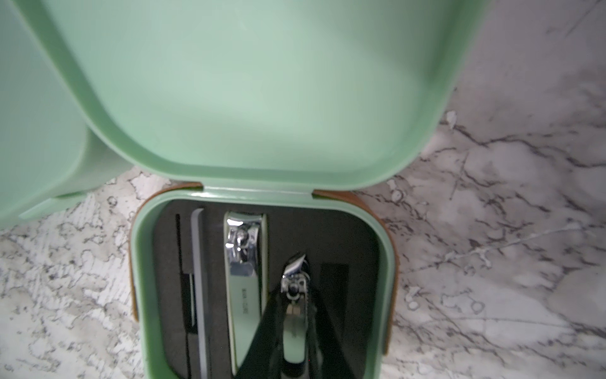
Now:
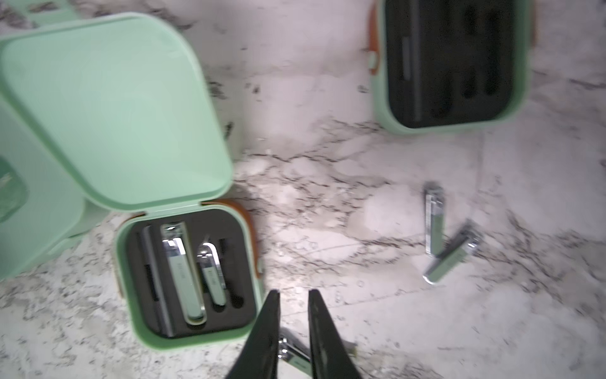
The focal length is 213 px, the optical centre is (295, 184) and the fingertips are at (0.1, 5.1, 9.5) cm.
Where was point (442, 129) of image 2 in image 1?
out of view
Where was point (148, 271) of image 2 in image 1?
[187, 284]
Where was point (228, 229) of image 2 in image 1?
[350, 251]
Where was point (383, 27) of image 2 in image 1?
out of view
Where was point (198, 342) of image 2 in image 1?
out of view
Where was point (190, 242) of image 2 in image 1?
[268, 255]
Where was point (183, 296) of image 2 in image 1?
[238, 339]
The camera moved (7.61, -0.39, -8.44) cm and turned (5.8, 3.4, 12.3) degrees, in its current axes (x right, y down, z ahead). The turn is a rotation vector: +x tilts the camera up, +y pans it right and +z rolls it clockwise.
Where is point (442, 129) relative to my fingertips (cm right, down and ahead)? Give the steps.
Match in image 1: out of view, so can't triangulate
Estimated depth: about 15.9 cm
Right of the camera: about 11.0 cm
Down from the camera: about -3.9 cm
Offset = (right, down, depth) - fingertips = (11.0, -3.9, 15.9) - (0.1, 5.1, 9.5) = (10.9, -9.0, 6.4) cm
Would the fingertips close on that exact spot? no
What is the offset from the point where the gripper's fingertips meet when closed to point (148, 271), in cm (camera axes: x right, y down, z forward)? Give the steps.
Match in image 1: (187, 284)
Lens distortion: small
Without the rotation = (187, 284) rotated by (-5.8, -3.4, -12.3) degrees = (192, 340)
Parallax in y = 340 - 271 = 69 px
Pixels from centre = 340 - 184 = 156 px
Depth = (focal length * move down - pixels from centre * move ahead) / parallax = (213 * (-0.39) - 156 * (-8.44)) / 69 = (-83.07 - (-1316.64)) / 69 = 1233.57 / 69 = 17.9 cm
Right of the camera: about -12.4 cm
Down from the camera: about 6.9 cm
Offset = (right, down, depth) - fingertips = (-12.4, 6.9, 17.9) - (0.1, 5.1, 9.5) = (-12.5, 1.8, 8.4) cm
Would the fingertips close on that exact spot? no
